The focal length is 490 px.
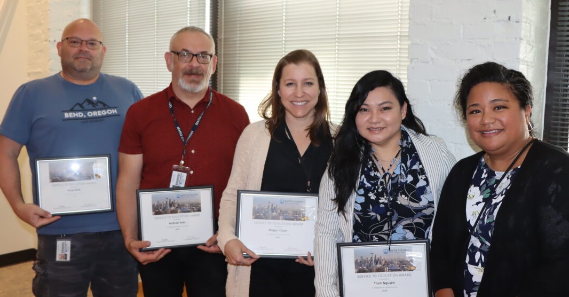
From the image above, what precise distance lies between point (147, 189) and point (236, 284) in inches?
25.6

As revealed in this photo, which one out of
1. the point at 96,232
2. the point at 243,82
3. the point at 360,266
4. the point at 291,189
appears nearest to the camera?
the point at 360,266

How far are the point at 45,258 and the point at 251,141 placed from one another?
4.76 feet

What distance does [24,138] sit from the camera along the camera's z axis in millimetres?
2836

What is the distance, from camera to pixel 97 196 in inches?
109

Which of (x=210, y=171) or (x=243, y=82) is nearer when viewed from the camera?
(x=210, y=171)

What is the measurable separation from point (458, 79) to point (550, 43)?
0.62 m

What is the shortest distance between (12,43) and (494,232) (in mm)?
4663

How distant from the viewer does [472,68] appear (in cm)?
190

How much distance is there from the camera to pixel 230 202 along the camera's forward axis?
241 centimetres

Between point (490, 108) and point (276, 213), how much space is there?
1.03 m

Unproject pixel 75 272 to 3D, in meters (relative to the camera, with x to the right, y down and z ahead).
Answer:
(-1.22, 0.72, 2.83)

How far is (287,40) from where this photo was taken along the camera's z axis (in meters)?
3.73

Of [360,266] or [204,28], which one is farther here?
[204,28]

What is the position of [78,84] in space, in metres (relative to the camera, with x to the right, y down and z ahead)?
(-1.23, -0.39, 2.90)

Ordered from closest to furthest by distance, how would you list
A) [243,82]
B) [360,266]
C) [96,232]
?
[360,266] < [96,232] < [243,82]

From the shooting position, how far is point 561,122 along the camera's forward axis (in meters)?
2.62

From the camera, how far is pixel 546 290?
1.62 metres

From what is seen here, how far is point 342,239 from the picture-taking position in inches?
84.4

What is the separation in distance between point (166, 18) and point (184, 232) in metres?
2.72

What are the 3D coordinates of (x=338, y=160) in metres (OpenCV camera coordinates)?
(0.24, 0.05, 2.14)

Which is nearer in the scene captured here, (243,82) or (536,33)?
(536,33)

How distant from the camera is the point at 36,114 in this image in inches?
111
